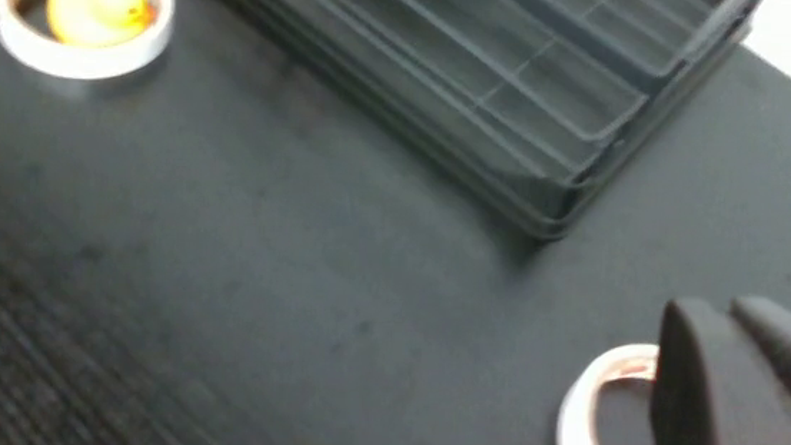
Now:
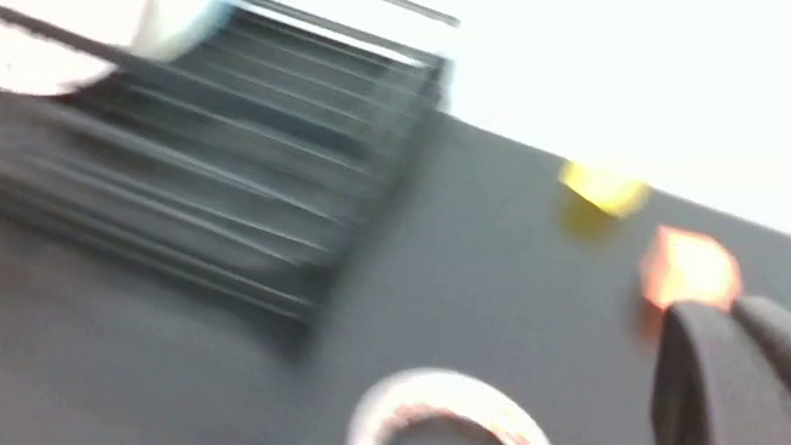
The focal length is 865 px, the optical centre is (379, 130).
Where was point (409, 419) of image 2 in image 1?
[622, 374]
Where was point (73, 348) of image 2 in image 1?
[312, 193]
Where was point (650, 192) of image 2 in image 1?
out of view
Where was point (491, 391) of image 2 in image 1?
hidden
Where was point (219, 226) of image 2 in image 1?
[473, 110]
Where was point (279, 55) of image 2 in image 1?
out of view
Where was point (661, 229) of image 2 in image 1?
out of view
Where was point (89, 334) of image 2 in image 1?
[329, 183]
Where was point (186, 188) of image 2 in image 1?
[449, 58]
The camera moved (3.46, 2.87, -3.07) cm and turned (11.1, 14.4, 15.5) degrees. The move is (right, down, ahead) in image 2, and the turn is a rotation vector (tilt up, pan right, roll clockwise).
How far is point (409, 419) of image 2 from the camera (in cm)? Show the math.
Same point in image 1: (622, 374)
Lens distortion: small
Without the rotation = (622, 374) rotated by (-11.1, -14.4, -15.5) degrees = (489, 501)
Parallax in y = 501 - 419 = 82 px
Pixels from centre = 501 - 130 = 371 px
Depth = (focal length * move down - pixels from centre * move ahead) / parallax = (865 * 2.87 - 371 * (-3.07)) / 82 = (2482.55 - (-1138.97)) / 82 = 3621.52 / 82 = 44.2 cm
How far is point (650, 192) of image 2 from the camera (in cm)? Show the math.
Same point in image 1: out of view, so can't triangulate
Depth: about 69.0 cm
